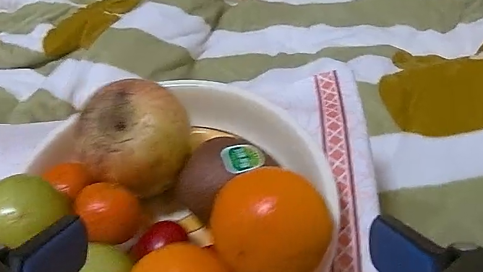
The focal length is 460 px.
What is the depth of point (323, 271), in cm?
21.0
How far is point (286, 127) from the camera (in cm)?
28.2
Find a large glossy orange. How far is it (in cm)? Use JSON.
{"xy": [271, 220], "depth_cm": 19.6}
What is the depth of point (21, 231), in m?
0.216
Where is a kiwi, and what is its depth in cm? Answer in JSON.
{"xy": [206, 172], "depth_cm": 25.4}
